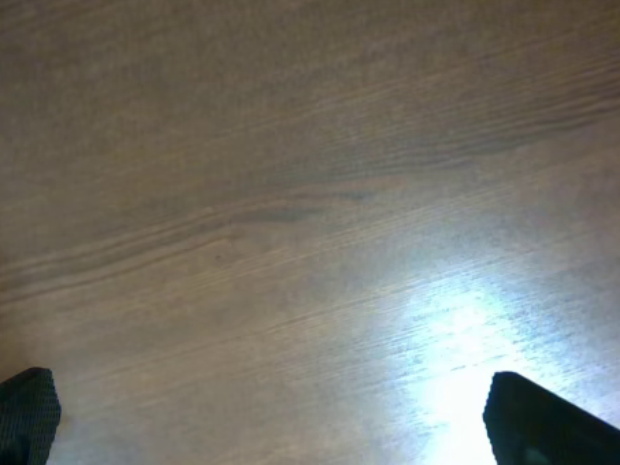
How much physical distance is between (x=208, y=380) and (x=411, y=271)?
0.174 meters

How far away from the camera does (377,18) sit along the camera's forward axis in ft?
0.982

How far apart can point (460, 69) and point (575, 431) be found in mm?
286

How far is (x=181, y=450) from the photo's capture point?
343mm

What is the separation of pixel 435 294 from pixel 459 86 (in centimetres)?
15.0

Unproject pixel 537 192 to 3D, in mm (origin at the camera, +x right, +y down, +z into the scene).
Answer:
(164, -29, 337)

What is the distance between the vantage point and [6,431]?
73mm

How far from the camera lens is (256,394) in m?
0.341

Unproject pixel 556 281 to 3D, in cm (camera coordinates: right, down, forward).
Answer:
(18.5, 3.7, 35.2)

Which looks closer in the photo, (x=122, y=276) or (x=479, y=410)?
(x=122, y=276)

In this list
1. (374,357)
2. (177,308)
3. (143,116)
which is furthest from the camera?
(374,357)

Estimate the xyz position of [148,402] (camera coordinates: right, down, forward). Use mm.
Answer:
(-125, 131, 332)

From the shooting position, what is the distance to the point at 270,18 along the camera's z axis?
0.291 m

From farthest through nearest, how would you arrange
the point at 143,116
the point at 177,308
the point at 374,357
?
1. the point at 374,357
2. the point at 177,308
3. the point at 143,116

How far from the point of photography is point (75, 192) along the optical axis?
29.5 centimetres

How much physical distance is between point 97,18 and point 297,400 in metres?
0.307

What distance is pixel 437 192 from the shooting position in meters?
0.327

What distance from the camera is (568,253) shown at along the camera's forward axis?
0.349 meters

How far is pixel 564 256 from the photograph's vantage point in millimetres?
349

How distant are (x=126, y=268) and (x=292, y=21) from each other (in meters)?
0.206

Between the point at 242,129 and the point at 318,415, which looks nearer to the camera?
the point at 242,129

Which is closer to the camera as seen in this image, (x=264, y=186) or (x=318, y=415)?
(x=264, y=186)

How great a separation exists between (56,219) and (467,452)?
1.205ft
